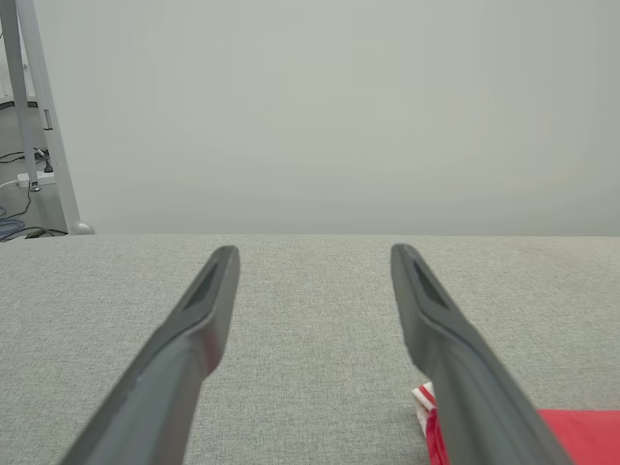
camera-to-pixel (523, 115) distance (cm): 64.8
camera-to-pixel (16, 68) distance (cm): 127.1
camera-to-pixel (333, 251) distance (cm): 45.2
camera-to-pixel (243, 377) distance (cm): 27.3
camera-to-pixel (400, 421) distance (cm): 25.0
